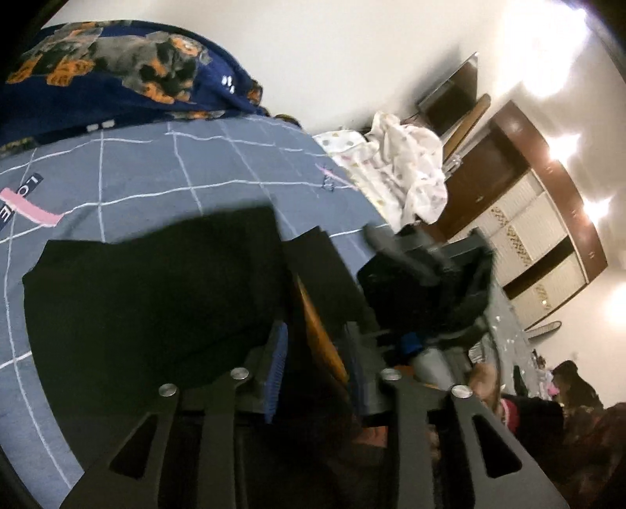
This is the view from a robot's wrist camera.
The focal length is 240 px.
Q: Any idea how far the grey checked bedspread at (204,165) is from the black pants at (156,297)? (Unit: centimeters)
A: 22.8
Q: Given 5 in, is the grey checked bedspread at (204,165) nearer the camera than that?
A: no
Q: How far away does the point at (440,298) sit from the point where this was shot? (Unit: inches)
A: 5.5
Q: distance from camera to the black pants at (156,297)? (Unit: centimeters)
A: 17.2
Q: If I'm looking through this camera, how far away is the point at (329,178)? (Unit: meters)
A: 0.552
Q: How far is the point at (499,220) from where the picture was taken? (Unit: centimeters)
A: 295.9
